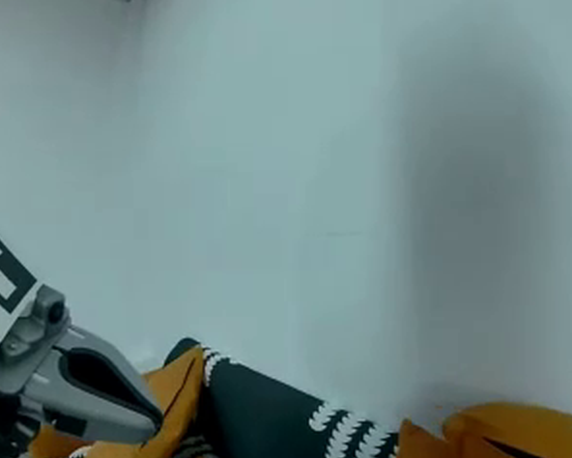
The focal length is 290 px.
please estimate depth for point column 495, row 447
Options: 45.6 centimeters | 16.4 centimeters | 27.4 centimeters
16.4 centimeters

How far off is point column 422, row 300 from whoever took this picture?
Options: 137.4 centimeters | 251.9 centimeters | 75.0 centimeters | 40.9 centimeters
40.9 centimeters

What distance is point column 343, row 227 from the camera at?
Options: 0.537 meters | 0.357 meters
0.537 meters

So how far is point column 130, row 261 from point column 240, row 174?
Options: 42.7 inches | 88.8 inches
42.7 inches

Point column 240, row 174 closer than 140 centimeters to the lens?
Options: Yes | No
Yes

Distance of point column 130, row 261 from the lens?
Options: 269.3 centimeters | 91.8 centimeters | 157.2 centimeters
157.2 centimeters

